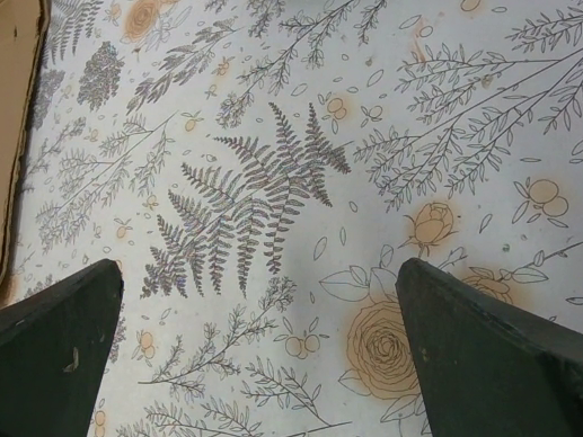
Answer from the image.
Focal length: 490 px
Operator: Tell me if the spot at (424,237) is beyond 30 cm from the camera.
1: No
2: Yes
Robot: 1
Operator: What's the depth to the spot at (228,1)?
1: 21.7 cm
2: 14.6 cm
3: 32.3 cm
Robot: 3
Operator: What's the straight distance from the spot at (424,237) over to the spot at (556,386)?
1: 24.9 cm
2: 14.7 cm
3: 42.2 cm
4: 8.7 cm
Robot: 2
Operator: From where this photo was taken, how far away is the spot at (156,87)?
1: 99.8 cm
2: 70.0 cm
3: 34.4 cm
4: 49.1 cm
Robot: 3
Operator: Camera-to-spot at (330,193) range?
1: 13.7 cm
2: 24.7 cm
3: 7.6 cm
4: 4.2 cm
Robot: 2
